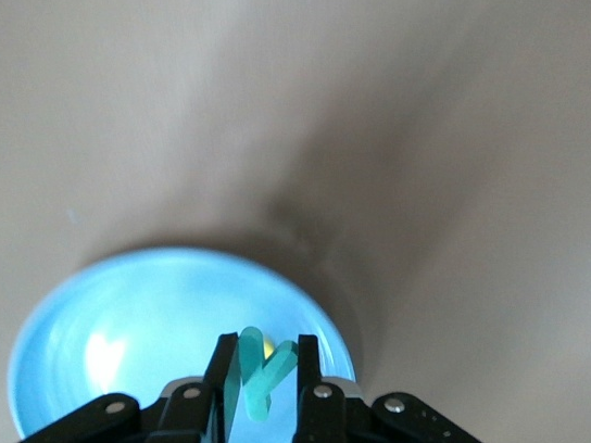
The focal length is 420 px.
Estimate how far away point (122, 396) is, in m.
0.11
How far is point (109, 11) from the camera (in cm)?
20.7
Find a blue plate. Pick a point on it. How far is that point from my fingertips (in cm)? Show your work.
Where the fingertips would meet: at (266, 359), depth ~ 16.4 cm
Blue plate: at (134, 325), depth ~ 24.8 cm
Forward = object depth - fingertip depth = 24.8 - 16.4 = 8.4 cm
Right of the fingertips ~ -8.4 cm
Down from the fingertips ~ 1.2 cm
Total distance = sqrt(forward**2 + right**2 + down**2) = sqrt(8.4**2 + (-8.4)**2 + 1.2**2) = 11.9 cm
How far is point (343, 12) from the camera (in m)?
0.21
